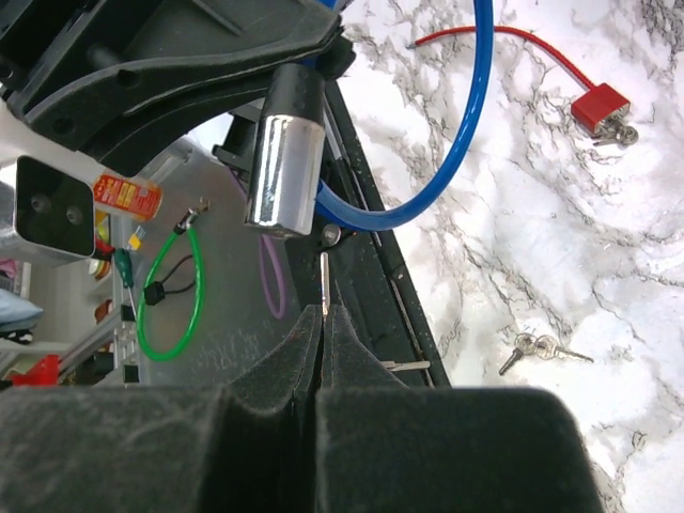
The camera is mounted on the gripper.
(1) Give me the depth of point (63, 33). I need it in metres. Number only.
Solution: 0.155
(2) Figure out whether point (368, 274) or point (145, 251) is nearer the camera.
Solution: point (368, 274)
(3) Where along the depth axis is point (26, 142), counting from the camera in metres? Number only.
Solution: 0.180
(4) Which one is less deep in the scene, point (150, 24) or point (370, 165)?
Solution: point (150, 24)
